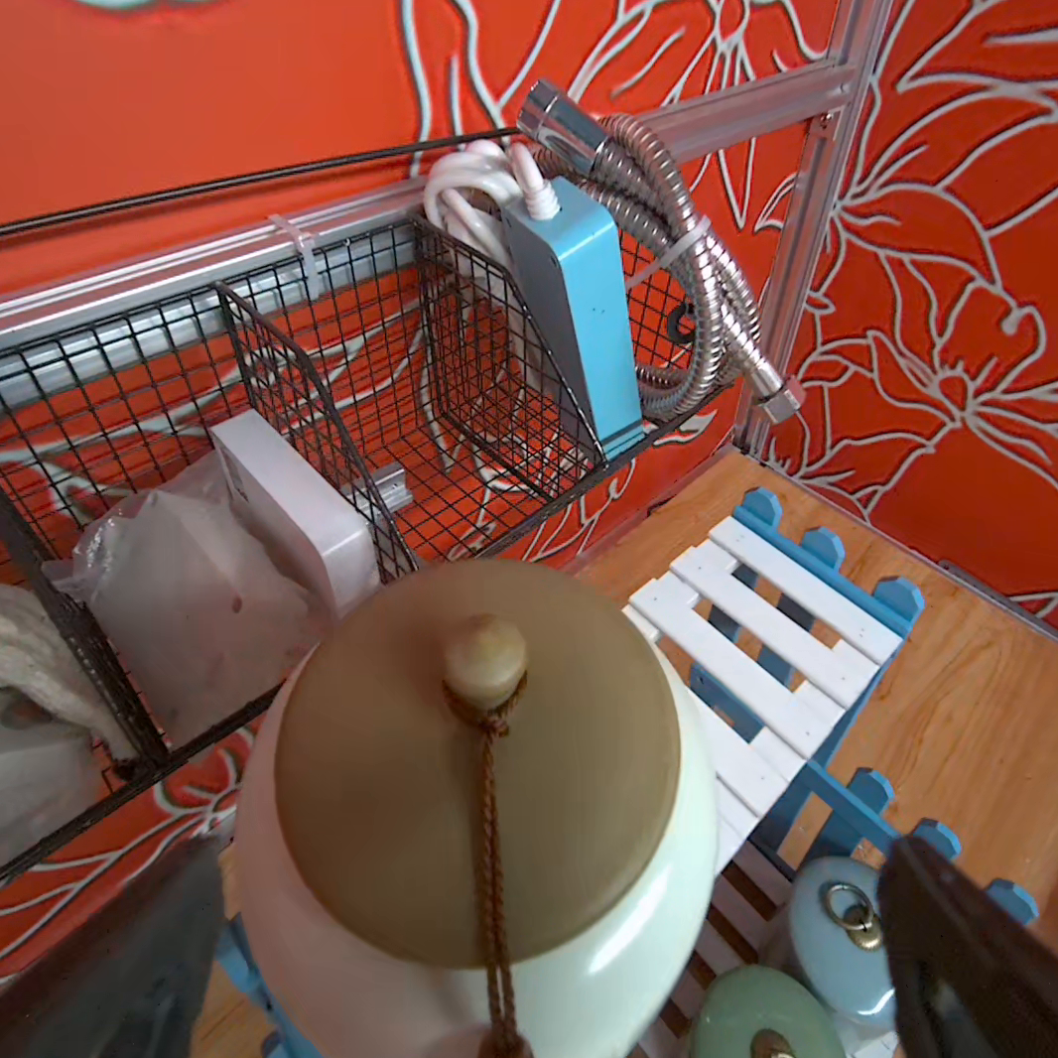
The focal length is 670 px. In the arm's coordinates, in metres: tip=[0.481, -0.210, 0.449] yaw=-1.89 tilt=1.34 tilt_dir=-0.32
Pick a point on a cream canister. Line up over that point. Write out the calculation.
Cream canister: pixel (462, 845)
Where the gripper would land: (540, 1004)
Offset right in the image ≈ -0.017 m
Offset up in the image ≈ 0.022 m
Image right, in the arm's axes = (cos(yaw), sin(yaw)) = (cos(-1.89), sin(-1.89)) = (-0.314, -0.949)
Image up, in the arm's axes = (-sin(yaw), cos(yaw)) = (0.949, -0.314)
Move = offset right * image right + offset up * image up = -0.017 * (-0.314, -0.949) + 0.022 * (0.949, -0.314) = (0.026, 0.009) m
Target = tip + move = (0.481, -0.210) + (0.026, 0.009) = (0.507, -0.201) m
Length of the move = sqrt(0.026^2 + 0.009^2) = 0.028 m
Already lined up (within 0.02 m)? 0.028 >= 0.02, so no
